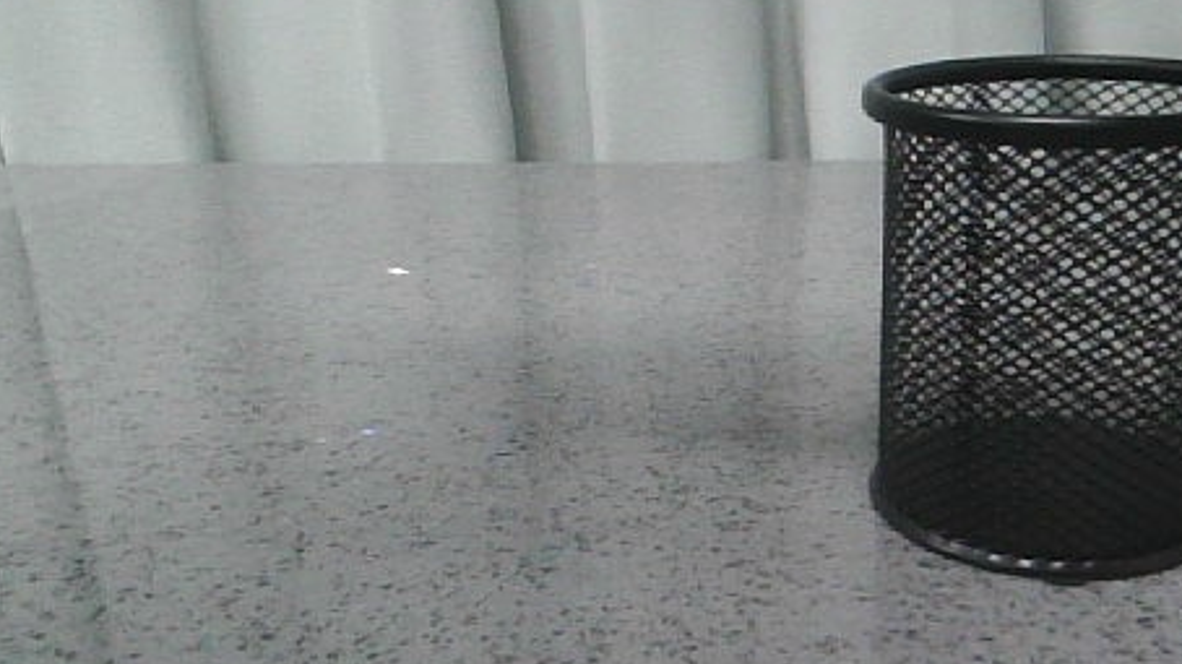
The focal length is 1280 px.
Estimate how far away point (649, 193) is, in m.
0.680
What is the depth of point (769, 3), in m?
0.697
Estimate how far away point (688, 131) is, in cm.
66.8
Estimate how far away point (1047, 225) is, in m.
0.242
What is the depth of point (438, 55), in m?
0.650
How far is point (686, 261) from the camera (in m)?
0.694
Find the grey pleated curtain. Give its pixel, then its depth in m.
(95, 3), 0.637 m
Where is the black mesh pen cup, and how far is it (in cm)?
(1073, 240), 24.3 cm
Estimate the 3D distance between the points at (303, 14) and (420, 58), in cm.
8.9
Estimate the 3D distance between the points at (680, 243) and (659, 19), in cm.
11.4
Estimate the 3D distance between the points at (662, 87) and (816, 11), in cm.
8.8
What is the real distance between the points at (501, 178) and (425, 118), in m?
0.048
